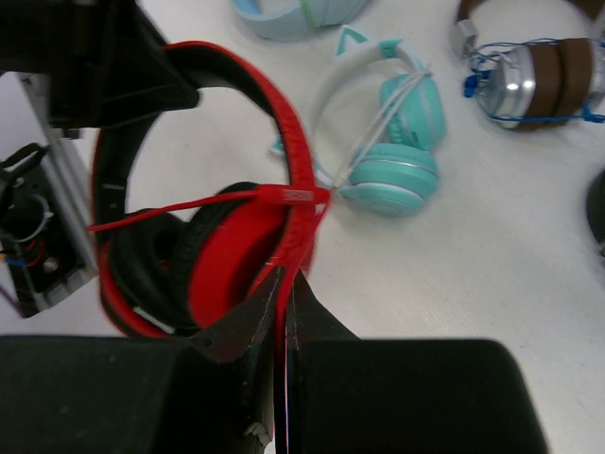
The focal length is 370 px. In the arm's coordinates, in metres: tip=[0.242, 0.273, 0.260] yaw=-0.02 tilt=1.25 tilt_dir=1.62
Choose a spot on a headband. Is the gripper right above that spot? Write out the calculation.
Headband: at (465, 33)
Where the gripper would land: (346, 332)
Gap right in the picture ≈ 0.143 m
Gap up in the picture ≈ 0.301 m
Picture right, in the arm's axes = (cos(yaw), sin(yaw)) = (cos(-0.02), sin(-0.02)) = (1.000, -0.020)
Picture up, in the arm's axes = (-sin(yaw), cos(yaw)) = (0.020, 1.000)
Move = gap right × picture right + gap up × picture up = 0.143 × (1.000, -0.020) + 0.301 × (0.020, 1.000) = (0.149, 0.298) m
Target = tip + move = (0.242, 0.273) + (0.149, 0.298) = (0.391, 0.571) m
Length of the move = √(0.149² + 0.298²) = 0.333 m
Lined up (within 0.02 m)? 0.333 ≥ 0.02, so no
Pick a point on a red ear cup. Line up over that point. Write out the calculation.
Red ear cup: at (230, 238)
Where the gripper would land: (346, 332)
Gap right in the picture ≈ -0.035 m
Gap up in the picture ≈ 0.024 m
Picture right, in the arm's axes = (cos(yaw), sin(yaw)) = (cos(-0.02), sin(-0.02)) = (1.000, -0.020)
Picture up, in the arm's axes = (-sin(yaw), cos(yaw)) = (0.020, 1.000)
Move = gap right × picture right + gap up × picture up = -0.035 × (1.000, -0.020) + 0.024 × (0.020, 1.000) = (-0.035, 0.025) m
Target = tip + move = (0.242, 0.273) + (-0.035, 0.025) = (0.207, 0.298) m
Length of the move = √((-0.035)² + 0.025²) = 0.043 m
Already lined up (within 0.02 m)? 0.043 ≥ 0.02, so no
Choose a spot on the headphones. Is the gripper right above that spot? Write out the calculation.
Headphones: at (303, 16)
Where the gripper would land: (346, 332)
Gap right in the picture ≈ -0.033 m
Gap up in the picture ≈ 0.364 m
Picture right, in the arm's axes = (cos(yaw), sin(yaw)) = (cos(-0.02), sin(-0.02)) = (1.000, -0.020)
Picture up, in the arm's axes = (-sin(yaw), cos(yaw)) = (0.020, 1.000)
Move = gap right × picture right + gap up × picture up = -0.033 × (1.000, -0.020) + 0.364 × (0.020, 1.000) = (-0.026, 0.365) m
Target = tip + move = (0.242, 0.273) + (-0.026, 0.365) = (0.216, 0.638) m
Length of the move = √((-0.026)² + 0.365²) = 0.366 m
Lined up (within 0.02 m)? 0.366 ≥ 0.02, so no
